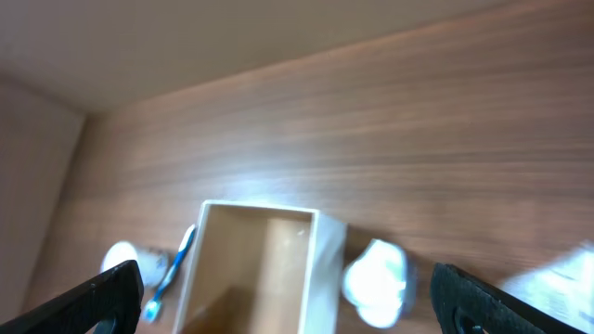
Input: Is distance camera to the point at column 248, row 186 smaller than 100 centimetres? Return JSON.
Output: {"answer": true}
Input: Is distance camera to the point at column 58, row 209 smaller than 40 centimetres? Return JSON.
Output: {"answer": false}
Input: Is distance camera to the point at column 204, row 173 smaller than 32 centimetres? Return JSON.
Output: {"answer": false}
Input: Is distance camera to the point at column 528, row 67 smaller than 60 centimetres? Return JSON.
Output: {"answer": true}
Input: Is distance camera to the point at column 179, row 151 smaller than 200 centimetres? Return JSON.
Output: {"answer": true}
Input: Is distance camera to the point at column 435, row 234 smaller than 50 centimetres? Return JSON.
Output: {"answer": true}
